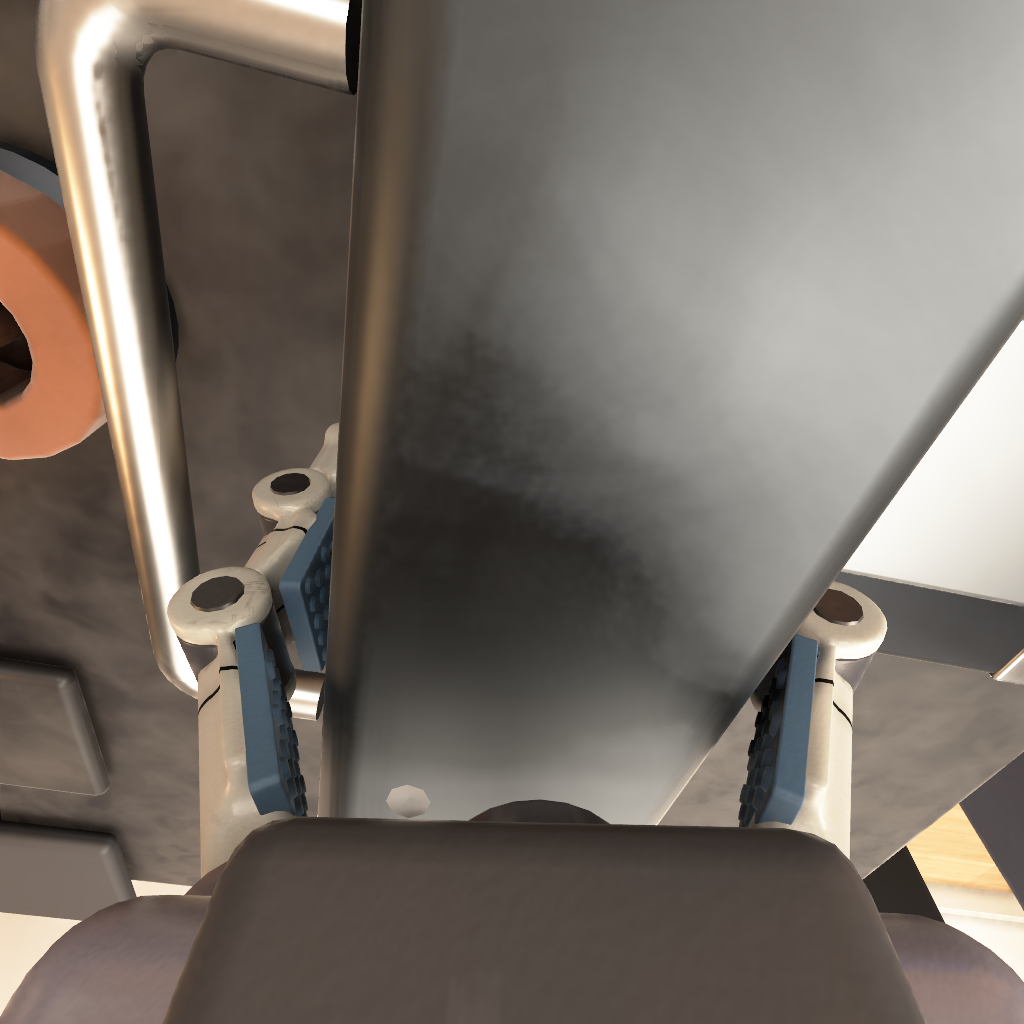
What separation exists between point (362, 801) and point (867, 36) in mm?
104

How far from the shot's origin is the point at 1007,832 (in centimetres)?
97.4

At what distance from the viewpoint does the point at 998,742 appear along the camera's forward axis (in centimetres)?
41.2

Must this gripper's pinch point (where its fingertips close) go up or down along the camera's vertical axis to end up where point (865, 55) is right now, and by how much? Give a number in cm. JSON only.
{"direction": "up", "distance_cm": 2.5}

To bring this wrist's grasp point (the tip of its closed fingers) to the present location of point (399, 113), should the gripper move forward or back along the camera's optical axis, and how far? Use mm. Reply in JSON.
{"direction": "back", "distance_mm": 99}

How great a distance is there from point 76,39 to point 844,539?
10.9cm

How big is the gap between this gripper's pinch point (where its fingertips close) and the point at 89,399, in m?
0.178

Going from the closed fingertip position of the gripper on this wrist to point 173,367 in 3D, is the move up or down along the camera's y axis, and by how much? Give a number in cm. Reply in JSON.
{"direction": "up", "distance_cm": 2.1}

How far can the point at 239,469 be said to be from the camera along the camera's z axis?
29.4cm

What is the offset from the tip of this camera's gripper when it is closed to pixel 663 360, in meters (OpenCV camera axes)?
(0.010, -0.008, -0.090)

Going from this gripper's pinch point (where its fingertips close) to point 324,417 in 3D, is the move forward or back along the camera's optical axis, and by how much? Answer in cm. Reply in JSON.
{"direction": "forward", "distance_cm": 13.6}

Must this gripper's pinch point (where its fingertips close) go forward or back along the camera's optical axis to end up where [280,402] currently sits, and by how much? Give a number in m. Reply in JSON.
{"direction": "forward", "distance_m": 0.132}

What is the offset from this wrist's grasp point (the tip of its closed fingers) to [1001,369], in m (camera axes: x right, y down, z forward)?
(0.142, -0.037, 0.035)

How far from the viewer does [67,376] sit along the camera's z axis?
211 millimetres

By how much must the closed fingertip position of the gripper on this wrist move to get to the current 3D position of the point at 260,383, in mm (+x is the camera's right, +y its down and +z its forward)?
(-116, -53, 127)

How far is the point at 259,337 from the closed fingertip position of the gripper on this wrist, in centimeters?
17.4

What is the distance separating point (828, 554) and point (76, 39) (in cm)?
10.8

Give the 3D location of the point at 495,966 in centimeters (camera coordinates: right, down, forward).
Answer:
(-0.1, 1.9, 2.4)

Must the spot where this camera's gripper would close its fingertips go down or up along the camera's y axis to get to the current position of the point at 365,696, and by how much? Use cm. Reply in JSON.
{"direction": "down", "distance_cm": 2.9}

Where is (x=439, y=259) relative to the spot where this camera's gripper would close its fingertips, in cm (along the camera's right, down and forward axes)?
(-0.8, -1.5, -9.4)
